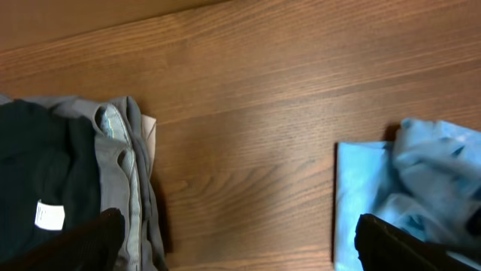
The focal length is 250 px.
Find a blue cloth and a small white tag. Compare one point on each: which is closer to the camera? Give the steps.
Blue cloth: at (409, 178), depth: about 31.3 cm
Small white tag: at (50, 214), depth: about 26.9 cm
Comparison: 26.9 < 31.3
Closer to the camera: small white tag
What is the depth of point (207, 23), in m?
0.369
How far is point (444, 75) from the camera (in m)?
0.339
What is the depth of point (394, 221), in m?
0.307
